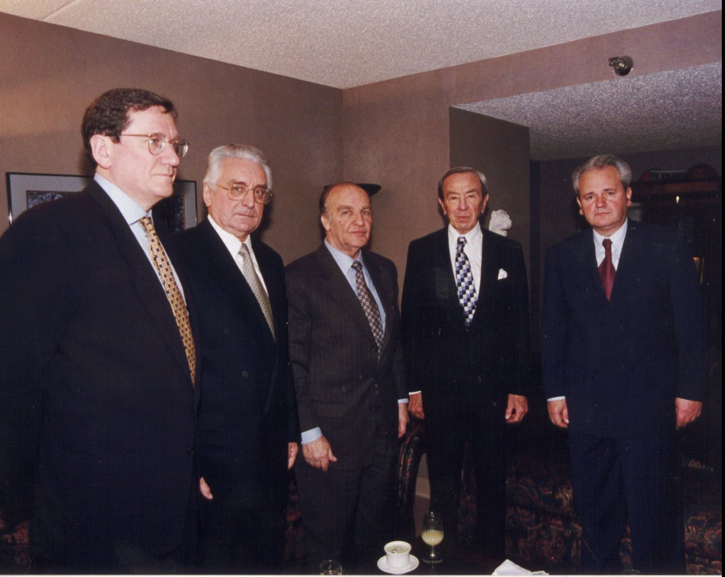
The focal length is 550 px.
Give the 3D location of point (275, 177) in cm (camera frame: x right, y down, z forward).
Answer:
(-63, -80, 400)

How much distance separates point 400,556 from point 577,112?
3.50 metres

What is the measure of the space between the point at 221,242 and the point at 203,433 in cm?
71

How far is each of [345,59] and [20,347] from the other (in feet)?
9.38

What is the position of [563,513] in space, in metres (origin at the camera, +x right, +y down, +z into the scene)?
(1.12, 1.25, 3.06)

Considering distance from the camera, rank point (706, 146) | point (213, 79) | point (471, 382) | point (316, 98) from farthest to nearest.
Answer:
point (706, 146) > point (316, 98) > point (213, 79) > point (471, 382)

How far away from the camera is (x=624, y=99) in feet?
12.4

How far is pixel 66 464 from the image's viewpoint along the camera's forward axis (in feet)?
4.82

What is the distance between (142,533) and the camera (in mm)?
1573

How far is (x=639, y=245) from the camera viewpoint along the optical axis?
2.44 meters

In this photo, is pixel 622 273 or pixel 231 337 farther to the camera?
pixel 622 273

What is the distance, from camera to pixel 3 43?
2.73m

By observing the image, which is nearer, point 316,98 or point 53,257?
point 53,257

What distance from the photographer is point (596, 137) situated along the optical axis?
5.33 meters

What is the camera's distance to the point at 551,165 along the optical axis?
7336 millimetres

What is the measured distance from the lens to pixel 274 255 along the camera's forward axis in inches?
94.3

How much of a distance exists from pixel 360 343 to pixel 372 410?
314 millimetres

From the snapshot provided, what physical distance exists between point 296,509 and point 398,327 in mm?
1234

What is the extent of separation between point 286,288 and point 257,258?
0.81 ft

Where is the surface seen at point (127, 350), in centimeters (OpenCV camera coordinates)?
(-64, 17, 150)

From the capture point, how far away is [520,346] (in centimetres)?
276

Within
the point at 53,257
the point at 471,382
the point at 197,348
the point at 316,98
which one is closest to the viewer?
the point at 53,257

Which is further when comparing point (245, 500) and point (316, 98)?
point (316, 98)
